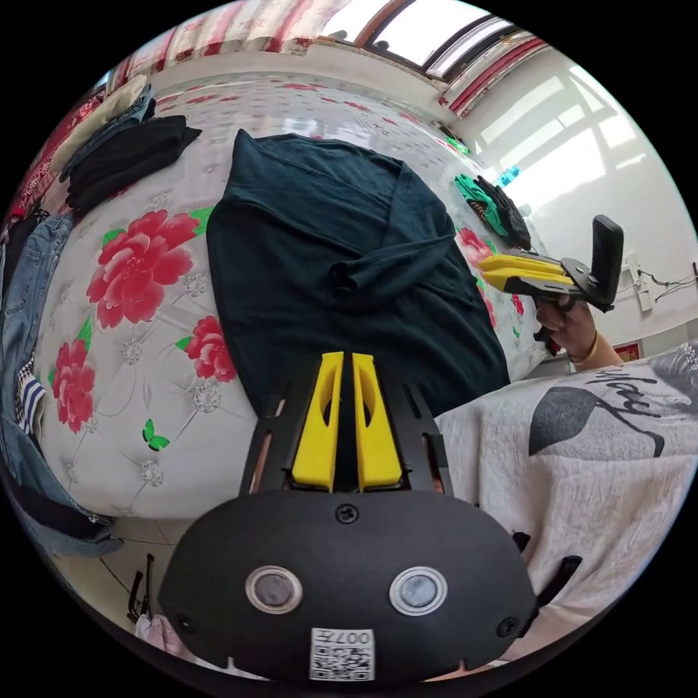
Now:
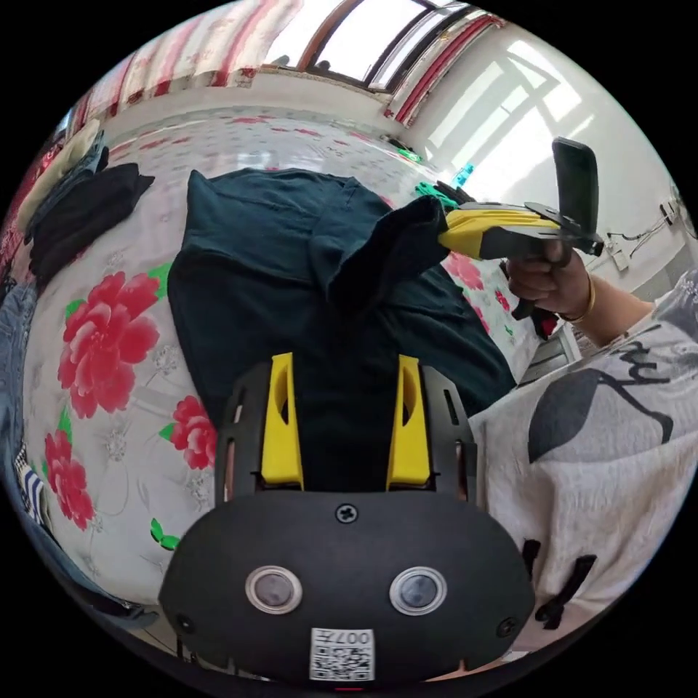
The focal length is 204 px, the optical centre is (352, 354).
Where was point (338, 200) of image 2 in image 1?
[374, 175]
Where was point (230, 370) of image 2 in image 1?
[250, 301]
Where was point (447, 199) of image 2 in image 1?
[484, 195]
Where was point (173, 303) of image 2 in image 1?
[209, 240]
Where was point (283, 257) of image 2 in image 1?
[314, 218]
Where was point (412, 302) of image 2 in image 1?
[424, 279]
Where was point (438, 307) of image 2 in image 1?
[448, 289]
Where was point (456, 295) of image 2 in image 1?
[469, 284]
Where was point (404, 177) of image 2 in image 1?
[448, 166]
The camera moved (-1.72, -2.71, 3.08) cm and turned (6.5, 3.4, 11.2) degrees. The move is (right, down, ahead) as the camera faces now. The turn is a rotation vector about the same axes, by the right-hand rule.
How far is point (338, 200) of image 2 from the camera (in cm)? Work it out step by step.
Same point in image 1: (374, 175)
Lens distortion: too large to triangulate
Estimated depth ≈ 38.1 cm
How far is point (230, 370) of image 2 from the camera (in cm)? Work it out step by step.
Same point in image 1: (250, 301)
Lens distortion: too large to triangulate
Estimated depth ≈ 18.2 cm
